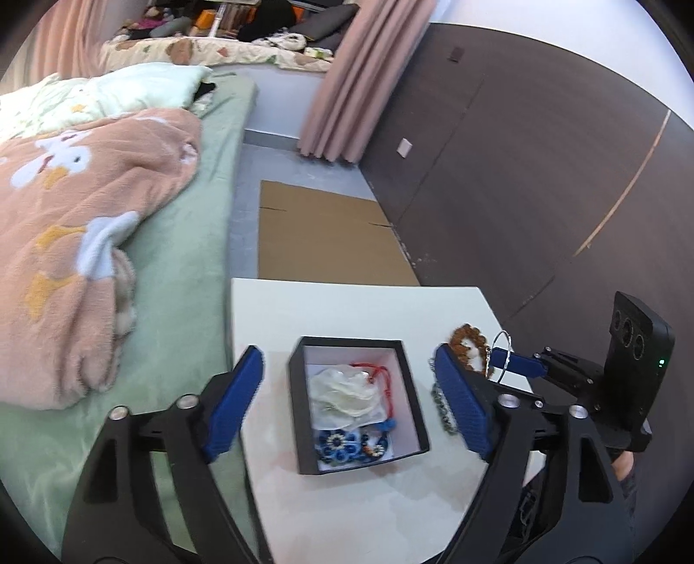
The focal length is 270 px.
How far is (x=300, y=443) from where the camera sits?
0.193 meters

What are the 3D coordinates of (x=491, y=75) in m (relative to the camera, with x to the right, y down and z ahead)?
(0.612, -0.863, 0.759)

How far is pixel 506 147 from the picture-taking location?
0.760 m

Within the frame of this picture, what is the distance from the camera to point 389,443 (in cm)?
23.9

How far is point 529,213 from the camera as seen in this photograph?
2.300 feet

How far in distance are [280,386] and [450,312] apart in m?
0.300

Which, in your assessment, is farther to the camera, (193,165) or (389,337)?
(193,165)

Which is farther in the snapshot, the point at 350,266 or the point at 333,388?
the point at 350,266

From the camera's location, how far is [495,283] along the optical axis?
0.820 meters

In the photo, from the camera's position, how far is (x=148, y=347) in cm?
20.6

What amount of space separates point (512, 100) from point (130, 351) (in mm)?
1238

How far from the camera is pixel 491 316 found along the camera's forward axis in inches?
17.77

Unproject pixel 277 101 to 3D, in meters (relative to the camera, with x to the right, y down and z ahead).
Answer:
(-0.424, -1.085, 1.335)

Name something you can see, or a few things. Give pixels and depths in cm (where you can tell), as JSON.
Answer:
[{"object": "green sheet", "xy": [187, 269], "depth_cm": 28.5}, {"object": "peach blanket", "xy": [87, 217]}, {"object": "red cord", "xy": [387, 378]}, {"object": "dark panelled wall", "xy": [521, 174], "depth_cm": 71.9}, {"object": "sheer white pouch", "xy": [347, 391], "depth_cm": 24.7}, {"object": "black jewelry box", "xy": [295, 391], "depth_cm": 21.9}]

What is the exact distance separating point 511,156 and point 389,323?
32.52 inches

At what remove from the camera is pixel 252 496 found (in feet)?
0.538

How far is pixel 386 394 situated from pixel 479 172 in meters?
0.950

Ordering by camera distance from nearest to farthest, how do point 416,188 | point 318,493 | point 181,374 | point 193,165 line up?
point 318,493, point 181,374, point 193,165, point 416,188
